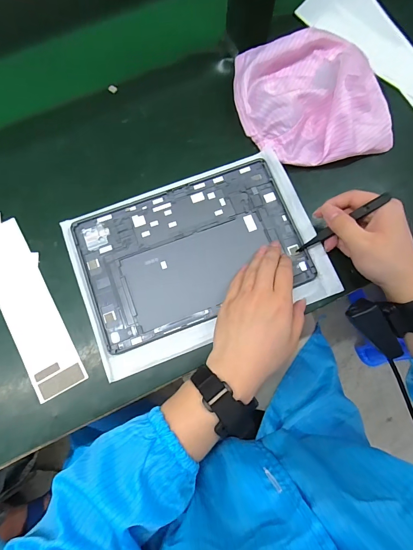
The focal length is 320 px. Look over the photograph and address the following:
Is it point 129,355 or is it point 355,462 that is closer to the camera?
point 355,462

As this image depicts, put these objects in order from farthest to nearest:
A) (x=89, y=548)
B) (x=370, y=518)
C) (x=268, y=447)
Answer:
(x=268, y=447) → (x=89, y=548) → (x=370, y=518)

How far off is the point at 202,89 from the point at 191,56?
0.06 meters

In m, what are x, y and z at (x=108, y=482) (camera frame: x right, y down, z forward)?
(-0.079, 0.167, 0.261)

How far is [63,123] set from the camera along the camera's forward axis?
44.4 centimetres

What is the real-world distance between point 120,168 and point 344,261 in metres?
0.30

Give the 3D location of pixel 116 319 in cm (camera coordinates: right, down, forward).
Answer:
(-10.4, 5.1, 37.3)

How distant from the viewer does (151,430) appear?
0.951 feet

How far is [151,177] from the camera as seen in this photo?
418 mm

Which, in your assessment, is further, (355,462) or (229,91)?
(229,91)

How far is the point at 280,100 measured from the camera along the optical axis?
0.40 meters

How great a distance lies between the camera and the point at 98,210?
0.40m

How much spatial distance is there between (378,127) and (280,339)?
30.8 cm

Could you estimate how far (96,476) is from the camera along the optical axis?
265 mm

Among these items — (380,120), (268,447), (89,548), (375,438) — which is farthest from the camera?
(375,438)

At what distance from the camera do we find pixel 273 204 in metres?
0.41

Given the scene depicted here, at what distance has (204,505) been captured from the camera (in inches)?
11.49

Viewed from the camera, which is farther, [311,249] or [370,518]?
[311,249]

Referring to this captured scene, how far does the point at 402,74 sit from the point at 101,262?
48.6 cm

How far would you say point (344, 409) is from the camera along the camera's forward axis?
521mm

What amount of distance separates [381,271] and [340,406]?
28.4 centimetres

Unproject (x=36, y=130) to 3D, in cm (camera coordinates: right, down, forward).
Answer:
(-23.3, -19.9, 44.4)

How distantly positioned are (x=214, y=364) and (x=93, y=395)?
148 millimetres
